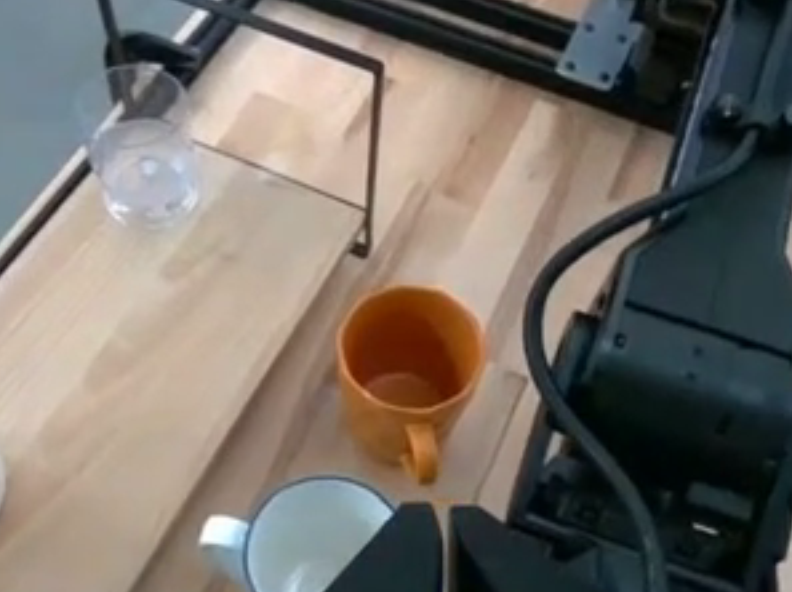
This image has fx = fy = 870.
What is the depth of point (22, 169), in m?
1.766
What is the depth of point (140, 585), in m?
0.533
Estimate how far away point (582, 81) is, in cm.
73.4
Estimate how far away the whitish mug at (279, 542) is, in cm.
45.3
